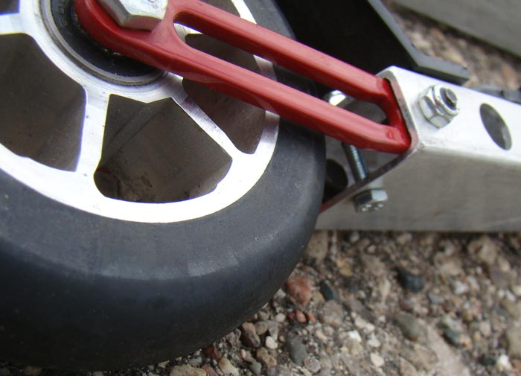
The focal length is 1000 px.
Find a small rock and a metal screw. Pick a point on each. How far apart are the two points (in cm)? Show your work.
Small rock: at (300, 289), depth ~ 23.5 cm
Metal screw: at (358, 169), depth ~ 22.1 cm
Offset across the image ~ 3.1 cm
Depth offset = 23.5 - 22.1 = 1.4 cm
Straight-line distance = sqrt(offset across the image**2 + depth offset**2) = sqrt(3.1**2 + 1.4**2) = 3.4 cm
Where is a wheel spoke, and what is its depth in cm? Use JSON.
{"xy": [92, 132], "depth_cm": 19.0}
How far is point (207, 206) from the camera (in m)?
0.19
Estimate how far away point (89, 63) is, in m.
0.20
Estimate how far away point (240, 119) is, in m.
0.22
